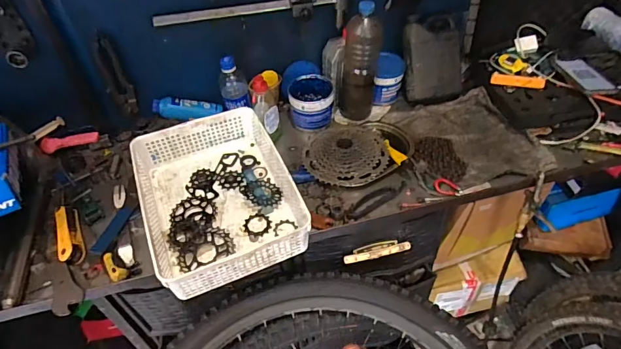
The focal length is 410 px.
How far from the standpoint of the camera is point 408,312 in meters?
0.742

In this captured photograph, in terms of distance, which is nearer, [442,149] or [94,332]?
[442,149]

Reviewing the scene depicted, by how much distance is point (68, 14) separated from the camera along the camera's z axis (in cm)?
74.5

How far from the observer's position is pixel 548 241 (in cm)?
113.1

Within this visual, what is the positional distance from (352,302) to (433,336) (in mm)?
154

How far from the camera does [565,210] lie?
110.4 cm

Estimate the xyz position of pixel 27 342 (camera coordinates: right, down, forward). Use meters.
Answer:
(-0.659, 0.391, 0.946)

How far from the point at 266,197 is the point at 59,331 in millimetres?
744

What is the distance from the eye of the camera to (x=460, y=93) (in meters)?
0.979

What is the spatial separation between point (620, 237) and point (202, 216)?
1.148 metres

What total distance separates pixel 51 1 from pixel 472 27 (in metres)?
0.864

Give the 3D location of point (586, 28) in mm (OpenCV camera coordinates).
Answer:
(649, -343, 953)

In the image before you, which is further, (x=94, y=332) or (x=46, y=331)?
(x=94, y=332)

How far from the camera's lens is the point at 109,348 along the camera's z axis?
1280 mm

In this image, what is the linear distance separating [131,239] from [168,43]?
1.301 ft

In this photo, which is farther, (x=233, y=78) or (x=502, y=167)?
(x=233, y=78)

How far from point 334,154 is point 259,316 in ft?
1.136

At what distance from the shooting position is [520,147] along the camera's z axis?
859mm

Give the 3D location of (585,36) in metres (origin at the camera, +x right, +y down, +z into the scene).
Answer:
(0.646, -0.323, 0.953)

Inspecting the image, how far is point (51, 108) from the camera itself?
2.858ft

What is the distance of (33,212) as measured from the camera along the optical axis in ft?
2.530

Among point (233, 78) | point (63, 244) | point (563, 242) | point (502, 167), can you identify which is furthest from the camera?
point (563, 242)

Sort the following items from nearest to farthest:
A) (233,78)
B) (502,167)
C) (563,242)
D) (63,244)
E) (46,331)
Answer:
(63,244), (502,167), (233,78), (46,331), (563,242)
